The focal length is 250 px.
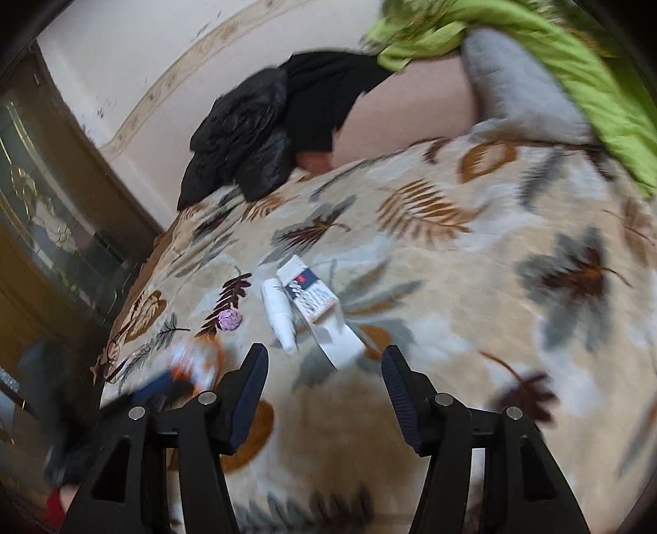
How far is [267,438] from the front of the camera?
196mm

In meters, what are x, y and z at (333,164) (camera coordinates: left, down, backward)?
(-0.022, -0.282, -0.552)

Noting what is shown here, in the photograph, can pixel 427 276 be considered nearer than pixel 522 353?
No

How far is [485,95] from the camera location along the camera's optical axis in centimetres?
31.4

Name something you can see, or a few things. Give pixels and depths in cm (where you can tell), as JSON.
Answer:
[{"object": "dark wooden cabinet", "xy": [49, 247]}, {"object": "box", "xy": [308, 294], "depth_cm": 24.8}, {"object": "tube", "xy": [279, 316], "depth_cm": 26.8}]

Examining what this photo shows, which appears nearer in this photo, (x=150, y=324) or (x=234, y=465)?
(x=234, y=465)

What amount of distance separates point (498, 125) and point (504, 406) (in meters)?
0.449

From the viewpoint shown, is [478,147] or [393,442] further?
[478,147]

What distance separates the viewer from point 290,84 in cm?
49.2

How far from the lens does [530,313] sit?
16.1cm

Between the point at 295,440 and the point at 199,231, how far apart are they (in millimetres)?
565

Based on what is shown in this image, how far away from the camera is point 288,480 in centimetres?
16.0

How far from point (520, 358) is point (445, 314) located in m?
0.081

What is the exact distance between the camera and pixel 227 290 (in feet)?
1.238

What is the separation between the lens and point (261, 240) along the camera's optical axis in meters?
0.440

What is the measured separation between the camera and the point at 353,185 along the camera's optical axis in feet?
1.402

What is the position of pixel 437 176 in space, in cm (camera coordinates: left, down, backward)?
(-17.8, -17.0, -34.2)

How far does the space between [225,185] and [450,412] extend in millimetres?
725
